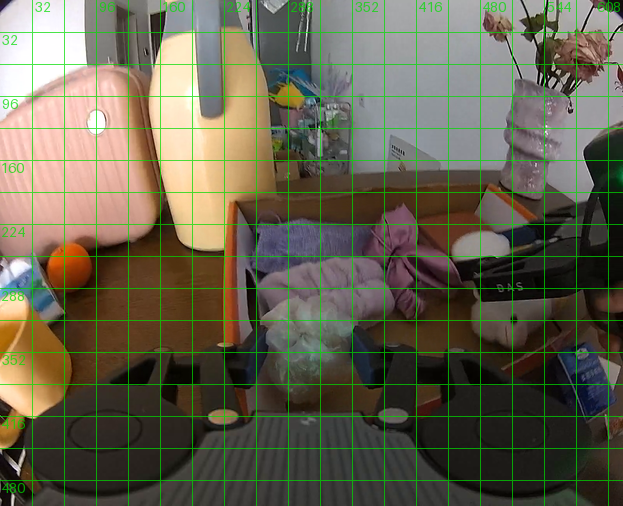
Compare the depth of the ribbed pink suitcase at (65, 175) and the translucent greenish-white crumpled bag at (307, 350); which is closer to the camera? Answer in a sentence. The translucent greenish-white crumpled bag is nearer.
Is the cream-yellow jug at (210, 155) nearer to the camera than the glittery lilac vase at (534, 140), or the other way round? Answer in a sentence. The cream-yellow jug is nearer the lens.
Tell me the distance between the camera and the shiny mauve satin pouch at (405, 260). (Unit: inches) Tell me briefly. Depth: 9 in.
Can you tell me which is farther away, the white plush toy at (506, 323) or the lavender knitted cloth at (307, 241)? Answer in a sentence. That would be the lavender knitted cloth.
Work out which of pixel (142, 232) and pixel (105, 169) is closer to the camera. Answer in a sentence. It looks like pixel (105, 169) is nearer.
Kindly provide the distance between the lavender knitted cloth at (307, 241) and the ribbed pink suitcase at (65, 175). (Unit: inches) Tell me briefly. Close to 12 in.
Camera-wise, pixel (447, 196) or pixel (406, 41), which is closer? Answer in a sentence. Pixel (447, 196) sits closer.
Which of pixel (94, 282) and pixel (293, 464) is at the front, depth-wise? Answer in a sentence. Pixel (293, 464) is nearer the lens.
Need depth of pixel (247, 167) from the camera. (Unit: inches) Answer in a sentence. It's roughly 11 in from the lens.
